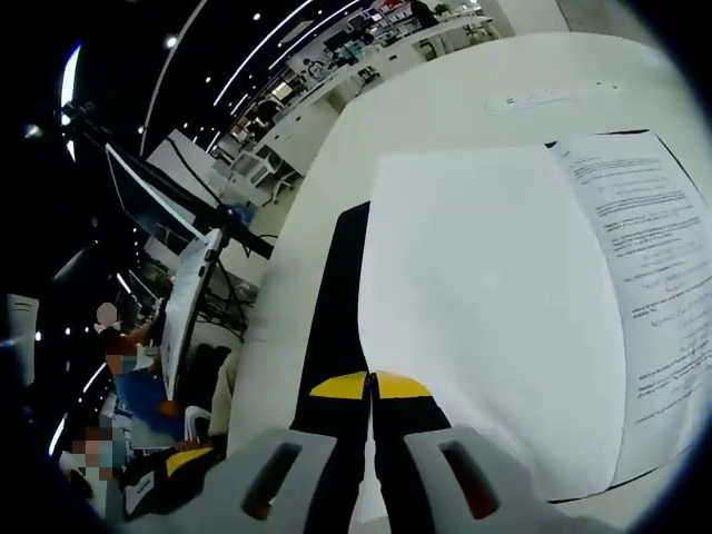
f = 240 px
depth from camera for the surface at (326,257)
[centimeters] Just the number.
32
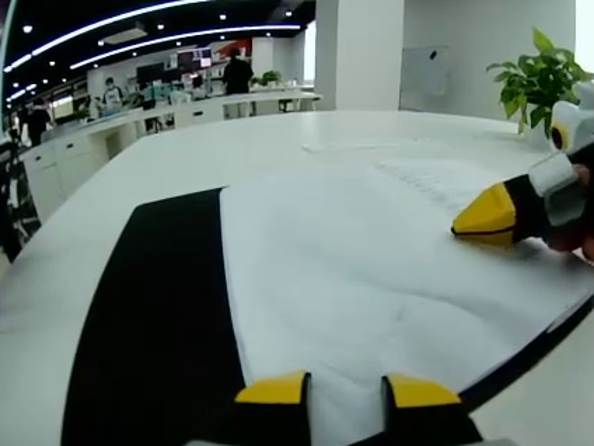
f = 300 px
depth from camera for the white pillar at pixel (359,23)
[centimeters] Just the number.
232
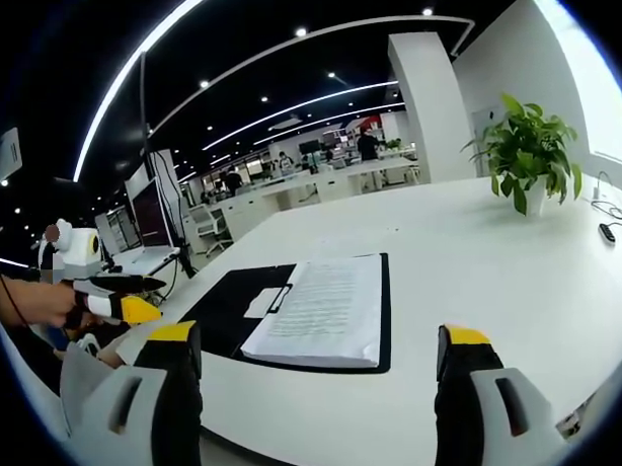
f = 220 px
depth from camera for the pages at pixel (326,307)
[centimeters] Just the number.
36
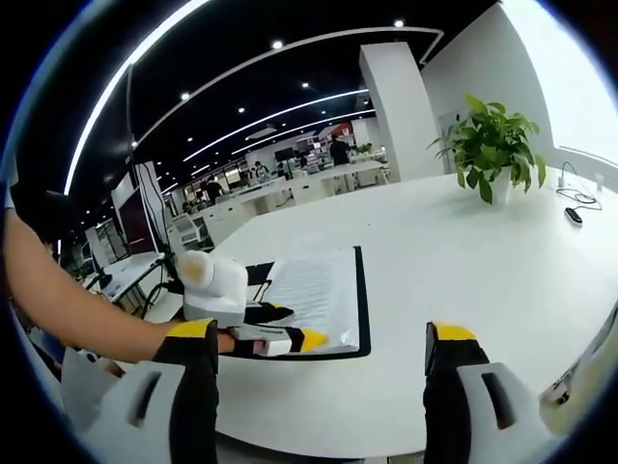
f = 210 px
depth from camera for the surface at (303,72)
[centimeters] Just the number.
310
